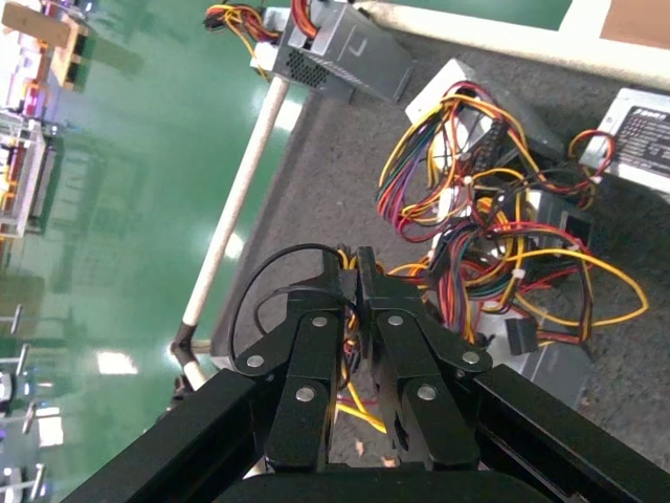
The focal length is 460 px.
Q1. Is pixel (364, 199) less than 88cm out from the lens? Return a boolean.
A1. True

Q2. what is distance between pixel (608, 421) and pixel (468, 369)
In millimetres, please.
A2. Approximately 390mm.

